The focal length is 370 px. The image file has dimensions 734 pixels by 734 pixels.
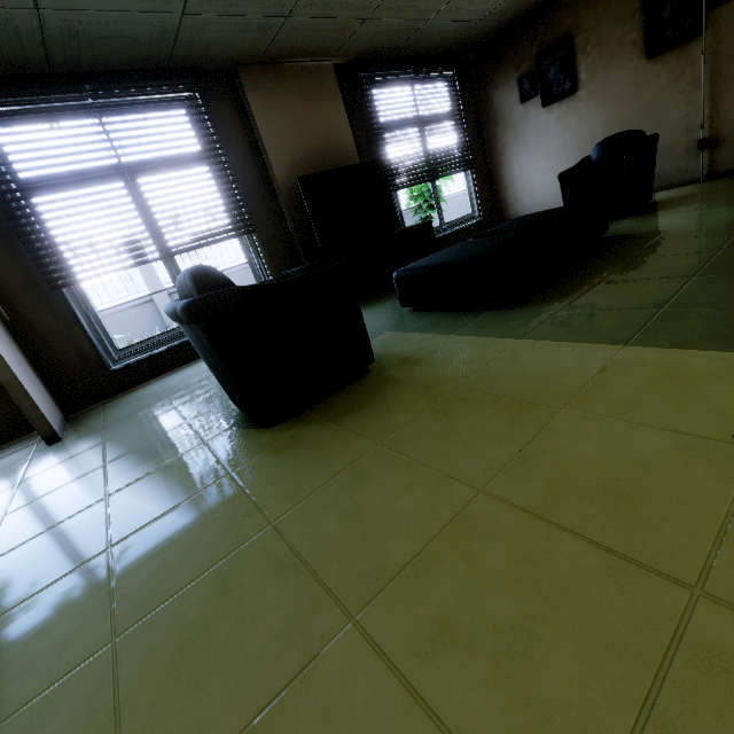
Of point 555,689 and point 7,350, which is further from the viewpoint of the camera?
point 7,350

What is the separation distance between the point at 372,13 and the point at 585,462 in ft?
16.4

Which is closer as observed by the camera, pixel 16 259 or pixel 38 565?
pixel 38 565

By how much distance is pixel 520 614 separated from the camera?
30.2 inches

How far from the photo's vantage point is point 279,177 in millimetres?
4434

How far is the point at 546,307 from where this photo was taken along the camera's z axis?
234 cm

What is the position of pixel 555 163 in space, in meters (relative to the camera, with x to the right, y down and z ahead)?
(3.06, -3.30, 5.96)

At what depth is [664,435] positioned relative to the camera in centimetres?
109

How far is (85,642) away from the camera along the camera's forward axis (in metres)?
1.04

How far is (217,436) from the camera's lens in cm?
208

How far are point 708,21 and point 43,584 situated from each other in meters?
7.46

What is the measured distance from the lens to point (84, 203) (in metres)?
3.45

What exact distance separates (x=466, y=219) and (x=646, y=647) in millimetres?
6857

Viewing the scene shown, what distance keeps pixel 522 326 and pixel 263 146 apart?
12.6ft

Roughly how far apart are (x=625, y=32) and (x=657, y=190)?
2015mm

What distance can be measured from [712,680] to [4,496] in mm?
3246

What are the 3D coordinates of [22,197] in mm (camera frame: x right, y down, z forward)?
(-3006, -1476, 3201)

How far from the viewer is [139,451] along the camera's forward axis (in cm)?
224

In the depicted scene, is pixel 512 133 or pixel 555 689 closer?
pixel 555 689

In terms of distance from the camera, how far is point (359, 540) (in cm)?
108

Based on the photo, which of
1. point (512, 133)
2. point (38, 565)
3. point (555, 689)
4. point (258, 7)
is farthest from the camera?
point (512, 133)

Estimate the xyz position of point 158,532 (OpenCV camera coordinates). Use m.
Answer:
(-0.80, 0.64, 1.41)

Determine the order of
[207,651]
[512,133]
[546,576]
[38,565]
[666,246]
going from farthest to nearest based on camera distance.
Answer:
[512,133] → [666,246] → [38,565] → [207,651] → [546,576]
